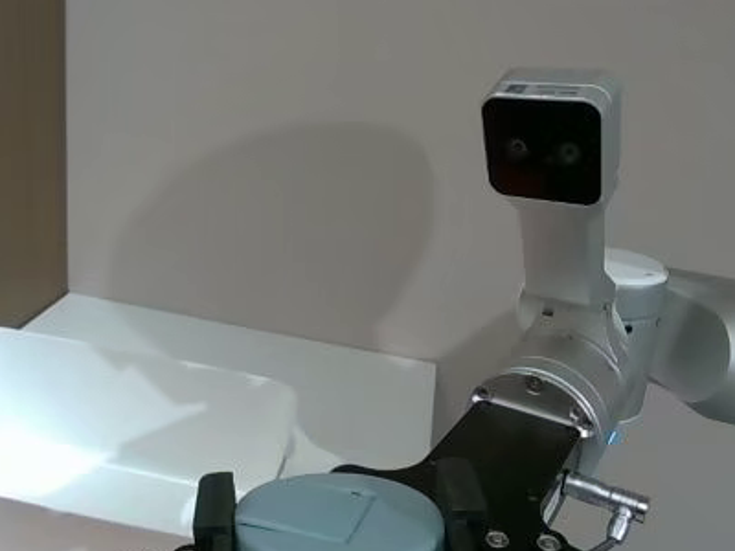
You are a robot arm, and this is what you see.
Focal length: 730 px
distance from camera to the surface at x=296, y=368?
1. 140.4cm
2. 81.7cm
2. 81.7cm
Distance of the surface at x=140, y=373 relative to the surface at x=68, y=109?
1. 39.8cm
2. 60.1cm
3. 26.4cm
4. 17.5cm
1. 39.8cm
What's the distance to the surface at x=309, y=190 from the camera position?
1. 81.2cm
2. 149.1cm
1. 81.2cm
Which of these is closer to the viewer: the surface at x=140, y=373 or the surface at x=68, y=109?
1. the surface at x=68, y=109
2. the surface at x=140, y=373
2. the surface at x=140, y=373
